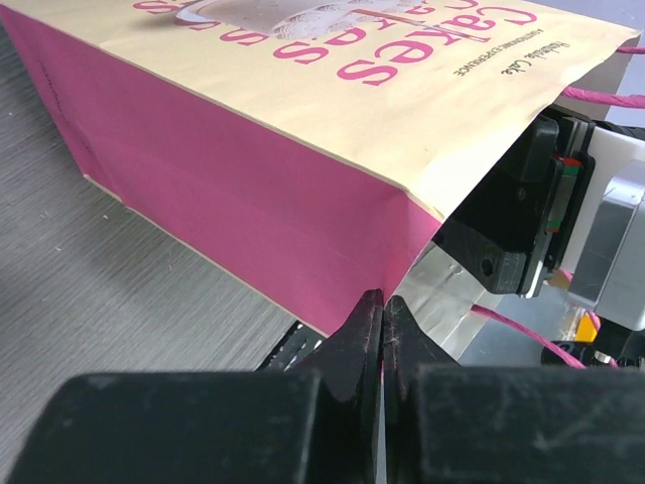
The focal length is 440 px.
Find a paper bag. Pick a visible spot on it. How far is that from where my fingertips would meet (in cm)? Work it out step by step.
Where the fingertips would meet: at (380, 297), depth ≈ 14.9 cm
Paper bag: at (300, 150), depth ≈ 12.9 cm
Ahead = object depth - fingertip depth = 12.9 - 14.9 = -2.0 cm
Right of the fingertips ≈ -2.3 cm
Down from the fingertips ≈ -4.6 cm
Total distance = √(ahead² + right² + down²) = √((-2.0)² + (-2.3)² + (-4.6)²) = 5.5 cm
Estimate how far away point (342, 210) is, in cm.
13.1
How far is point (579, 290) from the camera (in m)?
0.133
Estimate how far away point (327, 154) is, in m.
0.123
